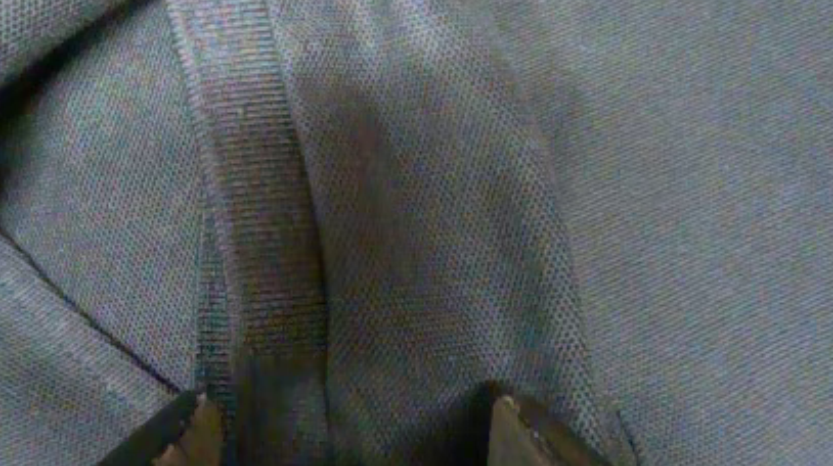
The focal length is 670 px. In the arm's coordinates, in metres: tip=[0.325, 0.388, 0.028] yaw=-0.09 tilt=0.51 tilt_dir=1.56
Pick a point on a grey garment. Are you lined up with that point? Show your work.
Grey garment: pixel (555, 78)
Spot straight below the gripper: (352, 417)
Error right in the image: about 0.037 m
Error up in the image: about 0.059 m
Image right, in the arm's axes = (cos(yaw), sin(yaw)) = (cos(-0.09), sin(-0.09)) = (0.996, -0.090)
Image up, in the arm's axes = (-sin(yaw), cos(yaw)) = (0.090, 0.996)
Move = error right * image right + error up * image up = 0.037 * (0.996, -0.090) + 0.059 * (0.090, 0.996) = (0.042, 0.055) m
New position = tip + move = (0.325, 0.388) + (0.042, 0.055) = (0.367, 0.443) m
Distance to move = sqrt(0.042^2 + 0.055^2) = 0.069 m
Lined up (within 0.02 m)? 0.069 >= 0.02, so no
